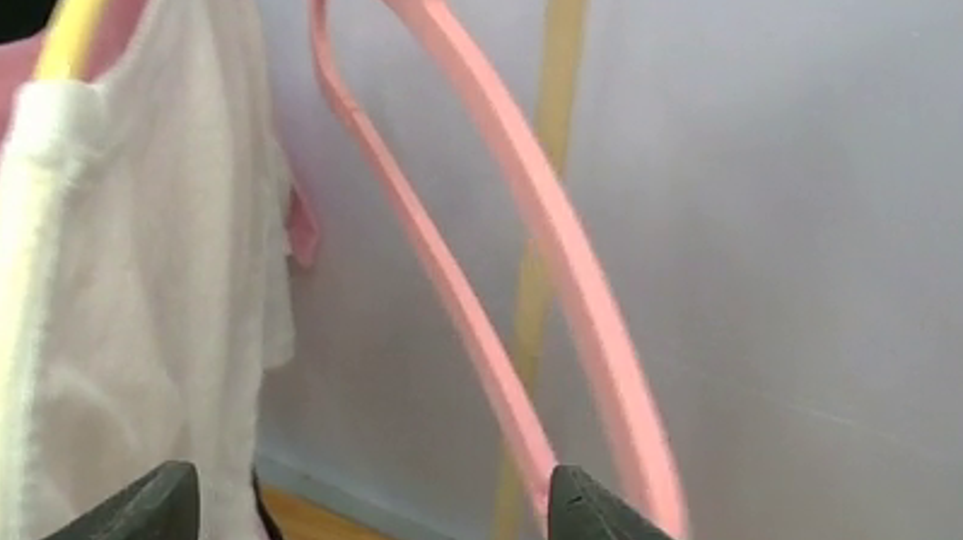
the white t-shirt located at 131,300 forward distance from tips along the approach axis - 4.9in
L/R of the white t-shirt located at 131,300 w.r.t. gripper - Left
